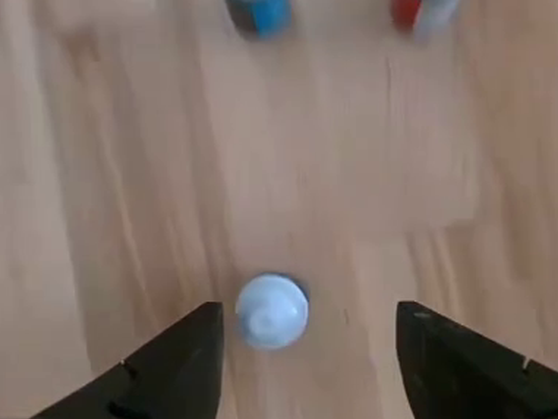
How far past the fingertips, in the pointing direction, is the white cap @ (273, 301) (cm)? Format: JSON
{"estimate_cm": 1.3}
